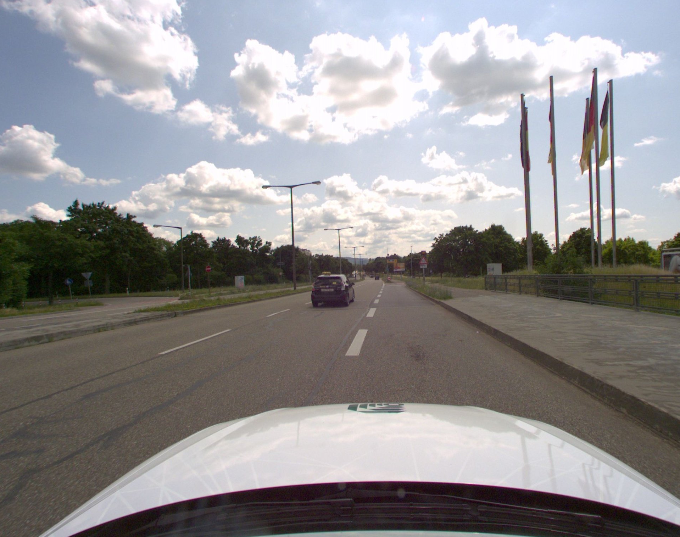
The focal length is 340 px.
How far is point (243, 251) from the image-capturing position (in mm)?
77169

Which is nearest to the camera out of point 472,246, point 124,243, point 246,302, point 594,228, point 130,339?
point 130,339

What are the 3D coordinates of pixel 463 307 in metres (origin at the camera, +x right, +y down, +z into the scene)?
(4.77, 1.49, 12.75)

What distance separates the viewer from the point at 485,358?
5852 millimetres

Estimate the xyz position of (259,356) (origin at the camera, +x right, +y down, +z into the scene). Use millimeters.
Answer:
(-1466, 1630, 6580)

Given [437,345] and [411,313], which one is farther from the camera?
[411,313]

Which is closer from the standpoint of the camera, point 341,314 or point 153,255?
point 341,314

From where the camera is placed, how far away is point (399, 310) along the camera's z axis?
14301 millimetres

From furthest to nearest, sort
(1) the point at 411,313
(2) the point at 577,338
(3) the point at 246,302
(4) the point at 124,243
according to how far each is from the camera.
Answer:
(4) the point at 124,243 > (3) the point at 246,302 > (1) the point at 411,313 > (2) the point at 577,338

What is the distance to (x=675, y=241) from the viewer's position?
65.6 metres

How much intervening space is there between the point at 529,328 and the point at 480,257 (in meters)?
72.9

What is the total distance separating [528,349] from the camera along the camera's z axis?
6.03 metres

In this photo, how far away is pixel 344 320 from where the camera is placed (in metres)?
11.3

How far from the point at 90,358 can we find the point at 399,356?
5.78 meters

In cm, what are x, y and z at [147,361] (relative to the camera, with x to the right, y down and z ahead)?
(-341, 164, 650)

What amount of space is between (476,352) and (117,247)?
59.9 meters

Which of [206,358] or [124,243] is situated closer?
[206,358]

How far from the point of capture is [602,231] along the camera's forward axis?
2981cm

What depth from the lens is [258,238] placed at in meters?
80.9

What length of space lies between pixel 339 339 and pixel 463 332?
10.5ft

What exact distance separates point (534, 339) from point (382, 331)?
368 centimetres

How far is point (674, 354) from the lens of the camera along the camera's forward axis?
4.60 metres

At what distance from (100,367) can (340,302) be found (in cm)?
1090
